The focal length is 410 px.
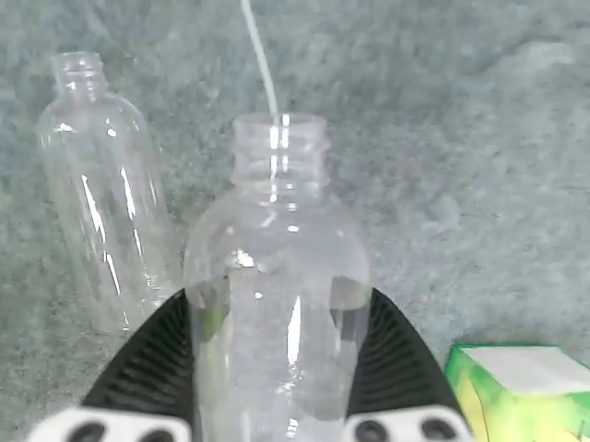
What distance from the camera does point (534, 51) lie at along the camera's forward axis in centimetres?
24.0

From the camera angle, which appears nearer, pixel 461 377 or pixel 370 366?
pixel 370 366

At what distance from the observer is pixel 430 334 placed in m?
0.268

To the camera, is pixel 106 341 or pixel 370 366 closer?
pixel 370 366

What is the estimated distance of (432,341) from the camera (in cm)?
27.0

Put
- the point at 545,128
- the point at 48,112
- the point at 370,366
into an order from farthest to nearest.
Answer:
the point at 545,128 > the point at 48,112 > the point at 370,366

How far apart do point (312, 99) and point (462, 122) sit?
9.0 centimetres

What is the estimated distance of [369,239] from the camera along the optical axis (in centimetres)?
24.2

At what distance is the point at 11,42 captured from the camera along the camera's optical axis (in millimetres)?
176

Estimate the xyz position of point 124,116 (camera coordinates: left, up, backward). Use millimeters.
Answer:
(83, 49, -194)

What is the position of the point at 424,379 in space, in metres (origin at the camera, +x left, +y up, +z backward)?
(-0.026, -0.034, -0.090)

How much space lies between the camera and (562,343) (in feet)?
0.983

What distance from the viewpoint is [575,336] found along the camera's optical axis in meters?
0.302

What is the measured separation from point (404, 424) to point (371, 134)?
174 mm

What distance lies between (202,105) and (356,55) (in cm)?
8.3

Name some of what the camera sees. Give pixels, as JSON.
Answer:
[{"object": "clear open bottle", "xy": [276, 230]}]

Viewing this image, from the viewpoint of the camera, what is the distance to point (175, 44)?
19.3 cm

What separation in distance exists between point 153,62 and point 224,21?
0.038 m
